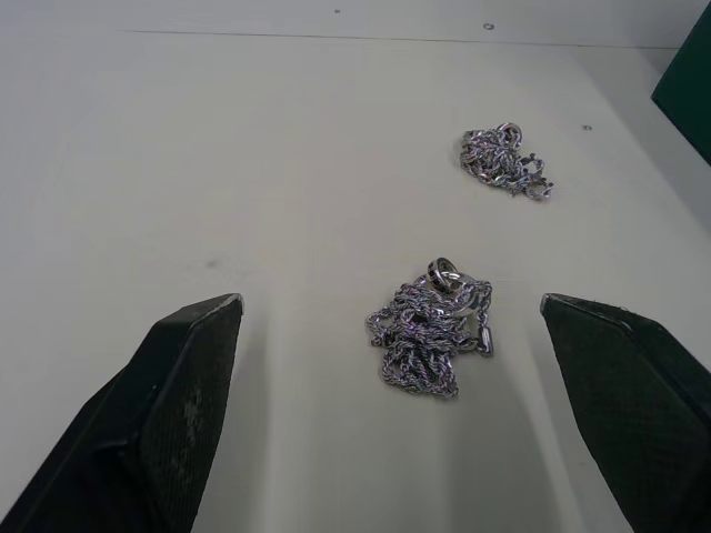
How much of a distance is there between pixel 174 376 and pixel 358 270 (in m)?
0.074

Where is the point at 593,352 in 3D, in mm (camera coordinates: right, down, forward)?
(44, 16, 80)

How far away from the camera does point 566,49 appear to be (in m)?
0.233

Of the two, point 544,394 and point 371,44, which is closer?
point 544,394

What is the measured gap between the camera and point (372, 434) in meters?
0.101

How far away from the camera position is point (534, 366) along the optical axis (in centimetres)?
11.5

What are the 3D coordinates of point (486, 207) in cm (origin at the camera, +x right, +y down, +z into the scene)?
(4.6, -2.0, 15.3)

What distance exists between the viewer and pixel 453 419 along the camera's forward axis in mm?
105

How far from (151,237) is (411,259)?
80mm

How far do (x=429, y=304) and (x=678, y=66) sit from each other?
0.170 m

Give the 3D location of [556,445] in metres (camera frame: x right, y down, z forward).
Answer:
(0.047, 0.042, 0.102)

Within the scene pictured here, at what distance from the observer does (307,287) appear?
0.127 metres

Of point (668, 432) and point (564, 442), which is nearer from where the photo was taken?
point (668, 432)

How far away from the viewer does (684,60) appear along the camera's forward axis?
0.609 feet

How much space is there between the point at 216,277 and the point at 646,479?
10.8 centimetres

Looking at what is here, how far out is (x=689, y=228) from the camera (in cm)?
15.2

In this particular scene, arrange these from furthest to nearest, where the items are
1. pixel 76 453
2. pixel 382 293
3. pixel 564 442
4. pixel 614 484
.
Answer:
pixel 382 293, pixel 564 442, pixel 614 484, pixel 76 453

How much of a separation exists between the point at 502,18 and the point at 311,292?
221 millimetres

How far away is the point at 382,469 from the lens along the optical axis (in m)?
0.097

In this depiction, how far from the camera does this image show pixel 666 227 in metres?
0.152

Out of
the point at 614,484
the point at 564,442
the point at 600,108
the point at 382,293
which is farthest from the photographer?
the point at 600,108

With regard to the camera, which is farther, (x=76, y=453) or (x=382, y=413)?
(x=382, y=413)

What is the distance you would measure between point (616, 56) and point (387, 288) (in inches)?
7.98
